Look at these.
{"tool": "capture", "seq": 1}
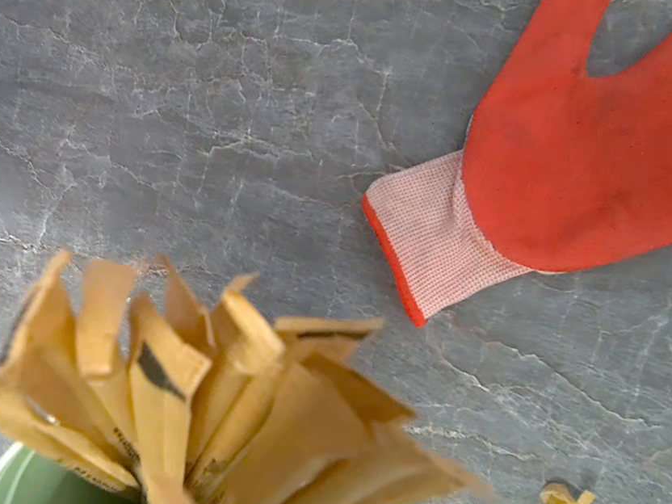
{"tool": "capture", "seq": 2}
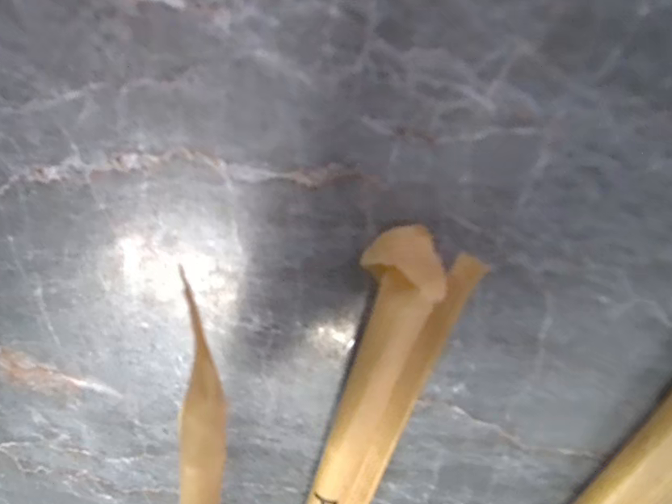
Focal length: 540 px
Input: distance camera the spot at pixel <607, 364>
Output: Close to 10.5 centimetres.
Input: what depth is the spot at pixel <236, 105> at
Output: Approximately 8.5 centimetres.
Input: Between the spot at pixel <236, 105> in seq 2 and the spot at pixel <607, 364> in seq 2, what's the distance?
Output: Approximately 7.3 centimetres.
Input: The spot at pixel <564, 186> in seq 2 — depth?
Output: It's roughly 9.1 centimetres from the lens.
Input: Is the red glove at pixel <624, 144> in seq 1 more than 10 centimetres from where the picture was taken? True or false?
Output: true
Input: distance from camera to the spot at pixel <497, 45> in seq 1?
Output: 30.9 centimetres.
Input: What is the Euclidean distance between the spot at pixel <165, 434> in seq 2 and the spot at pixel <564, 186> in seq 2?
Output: Best guess: 8.9 centimetres.
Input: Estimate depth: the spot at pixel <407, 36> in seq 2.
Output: 8.1 centimetres, roughly.
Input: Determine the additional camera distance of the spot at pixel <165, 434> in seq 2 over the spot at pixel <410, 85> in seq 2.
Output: Just about 3.5 centimetres.
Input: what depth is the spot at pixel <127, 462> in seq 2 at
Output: It's 12.5 centimetres away.
